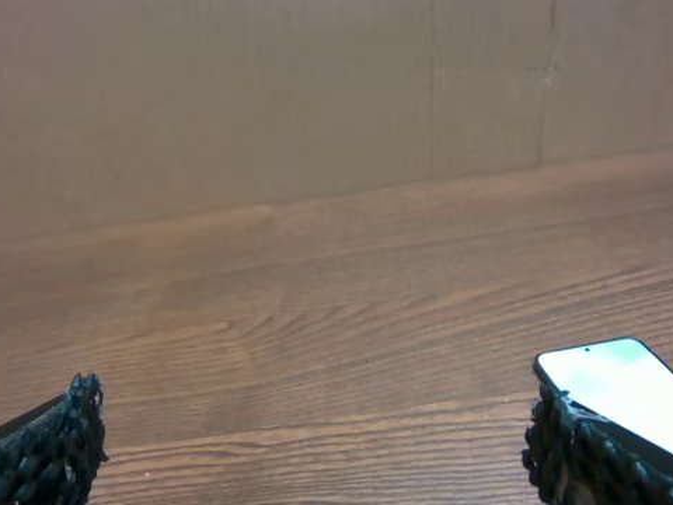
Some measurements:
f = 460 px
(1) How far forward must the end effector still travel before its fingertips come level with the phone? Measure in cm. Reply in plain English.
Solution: It's 15.4 cm.
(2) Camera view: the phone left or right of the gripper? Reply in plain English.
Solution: Right, as far as I can tell.
